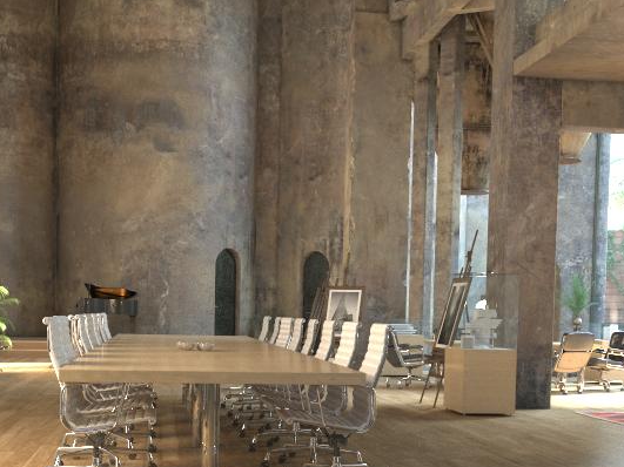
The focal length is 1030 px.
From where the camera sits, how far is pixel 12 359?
2071 cm

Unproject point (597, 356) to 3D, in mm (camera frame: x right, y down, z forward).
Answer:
(4743, 2026, 16968)

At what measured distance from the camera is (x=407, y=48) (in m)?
18.8

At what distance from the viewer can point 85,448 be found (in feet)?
22.0

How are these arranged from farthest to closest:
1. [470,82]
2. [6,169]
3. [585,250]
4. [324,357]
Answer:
[6,169] > [470,82] > [585,250] > [324,357]

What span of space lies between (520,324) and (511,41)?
3.26 m

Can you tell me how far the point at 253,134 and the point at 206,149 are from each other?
1.85 meters

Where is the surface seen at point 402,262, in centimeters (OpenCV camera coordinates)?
(166, 53, 1901)

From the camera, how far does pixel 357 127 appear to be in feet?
62.5

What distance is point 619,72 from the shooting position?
1190cm

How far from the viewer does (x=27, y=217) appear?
25245mm

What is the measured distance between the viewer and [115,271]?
81.3ft

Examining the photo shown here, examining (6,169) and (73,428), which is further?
(6,169)

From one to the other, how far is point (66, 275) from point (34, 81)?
15.3 ft

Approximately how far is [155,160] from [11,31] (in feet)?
14.7

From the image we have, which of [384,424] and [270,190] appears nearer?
[384,424]

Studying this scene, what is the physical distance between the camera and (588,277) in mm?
18973

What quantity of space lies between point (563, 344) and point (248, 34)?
14.9 metres

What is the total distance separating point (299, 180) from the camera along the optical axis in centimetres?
2650

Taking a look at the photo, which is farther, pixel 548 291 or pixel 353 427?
pixel 548 291

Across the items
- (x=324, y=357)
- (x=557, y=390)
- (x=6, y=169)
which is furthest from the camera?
(x=6, y=169)

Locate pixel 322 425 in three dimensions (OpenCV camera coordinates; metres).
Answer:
(0.06, 1.09, 5.81)

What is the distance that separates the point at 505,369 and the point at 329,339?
383 centimetres
